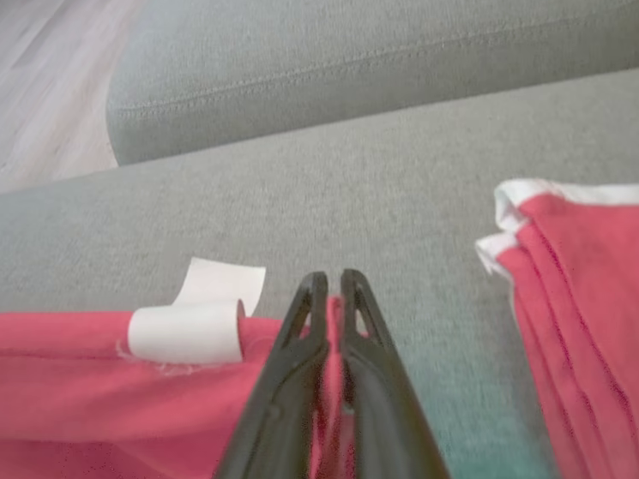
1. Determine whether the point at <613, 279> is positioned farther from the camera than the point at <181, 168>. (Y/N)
N
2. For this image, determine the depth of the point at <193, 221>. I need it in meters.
Around 0.237 metres.
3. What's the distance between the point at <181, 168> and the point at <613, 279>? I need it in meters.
About 0.249 metres.
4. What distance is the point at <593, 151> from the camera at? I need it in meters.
0.200 metres or so.
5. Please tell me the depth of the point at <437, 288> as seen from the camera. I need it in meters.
0.169 metres from the camera.
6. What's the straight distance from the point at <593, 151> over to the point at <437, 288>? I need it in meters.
0.109 metres
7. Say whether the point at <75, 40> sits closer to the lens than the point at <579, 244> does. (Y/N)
N
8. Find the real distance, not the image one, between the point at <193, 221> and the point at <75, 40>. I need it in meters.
I get 1.560 metres.
